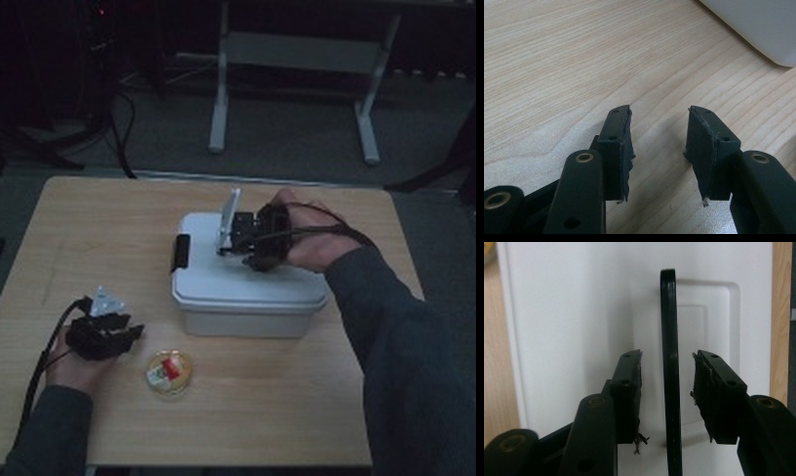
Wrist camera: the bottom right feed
Note to self: check how much farther pixel (795,413) is from the camera than pixel (543,383). Answer in a sentence.
The depth of pixel (795,413) exceeds that of pixel (543,383) by 1187 mm.

Note to self: check how much farther pixel (795,310) is from the camera than the black handle at (670,339). Answer in a sentence.
The depth of pixel (795,310) exceeds that of the black handle at (670,339) by 1089 mm.

Note to self: check how much farther pixel (792,364) is from the camera than pixel (589,407). Answer in a sentence.
The depth of pixel (792,364) exceeds that of pixel (589,407) by 1178 mm.

Report the depth value at pixel (546,396). Answer in a sentence.
The depth of pixel (546,396) is 119 mm.

Let me know the depth of pixel (599,355). Answer in a sentence.
Pixel (599,355) lies at roughly 126 mm from the camera.

How much is the distance from the black handle at (670,339) to pixel (599,355)? Answer in a sentence.
The vector from the black handle at (670,339) to pixel (599,355) has a length of 57 mm.

How far is pixel (792,364) from pixel (543,383)? Answer in a sentence.
The distance from pixel (792,364) to pixel (543,383) is 1494 mm.

